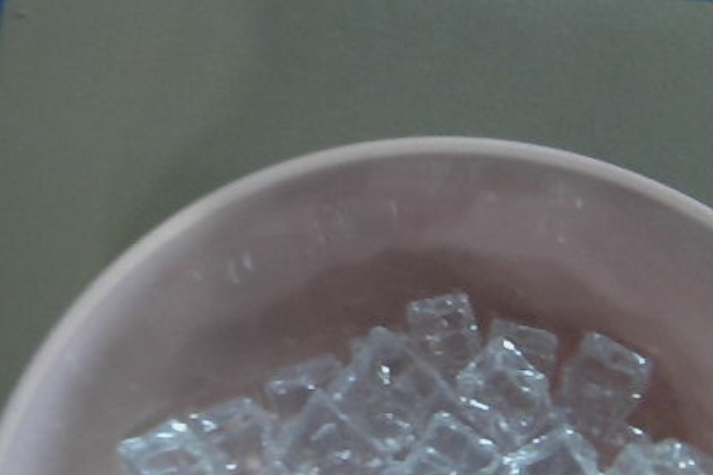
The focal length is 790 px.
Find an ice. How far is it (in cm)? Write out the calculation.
Pixel: (444, 330)
Endpoints: (419, 344), (478, 324)
Size in the image = √((478 − 419)² + (344 − 324)²) = 62 px
Physical size ≈ 1.9 cm
Distance = focal length × physical size ÷ size in the image = 790 × 1.9 ÷ 62 = 24.2 cm
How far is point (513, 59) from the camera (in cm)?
26.0
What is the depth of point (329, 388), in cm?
21.6
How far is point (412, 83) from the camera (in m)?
0.26
